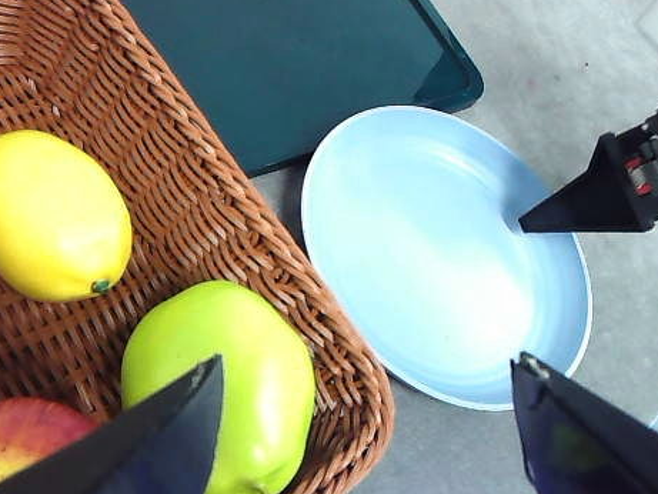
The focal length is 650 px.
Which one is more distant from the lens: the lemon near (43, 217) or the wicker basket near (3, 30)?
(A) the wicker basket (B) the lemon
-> A
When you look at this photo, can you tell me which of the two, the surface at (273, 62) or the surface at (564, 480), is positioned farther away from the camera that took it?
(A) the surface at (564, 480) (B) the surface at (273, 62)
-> B
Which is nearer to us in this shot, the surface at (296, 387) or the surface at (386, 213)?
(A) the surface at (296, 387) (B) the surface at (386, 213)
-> A
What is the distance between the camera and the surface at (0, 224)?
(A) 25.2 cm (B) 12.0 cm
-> A
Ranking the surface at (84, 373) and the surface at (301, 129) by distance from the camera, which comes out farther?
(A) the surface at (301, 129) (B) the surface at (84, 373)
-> A
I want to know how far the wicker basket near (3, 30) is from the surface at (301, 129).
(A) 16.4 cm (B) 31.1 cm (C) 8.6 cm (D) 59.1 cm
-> A
